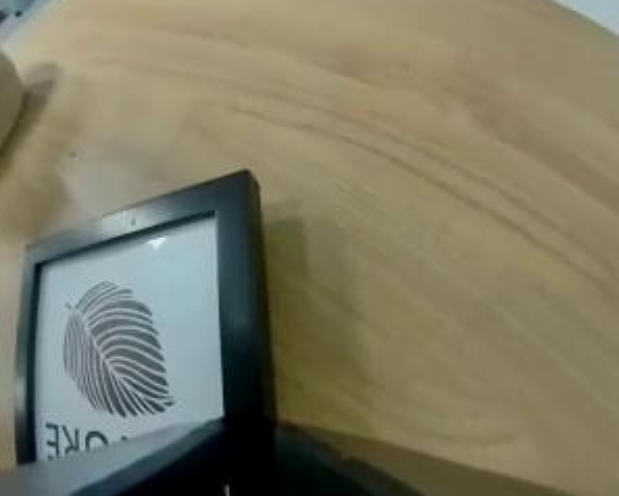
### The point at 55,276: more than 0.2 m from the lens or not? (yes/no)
no

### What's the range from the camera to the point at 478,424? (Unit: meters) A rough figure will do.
approx. 0.11 m

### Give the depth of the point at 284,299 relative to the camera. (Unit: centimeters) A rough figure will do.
approx. 13 cm

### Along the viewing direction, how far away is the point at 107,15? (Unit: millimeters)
approx. 259 mm

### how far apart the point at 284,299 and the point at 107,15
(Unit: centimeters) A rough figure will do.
approx. 37 cm

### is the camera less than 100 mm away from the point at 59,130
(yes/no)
no

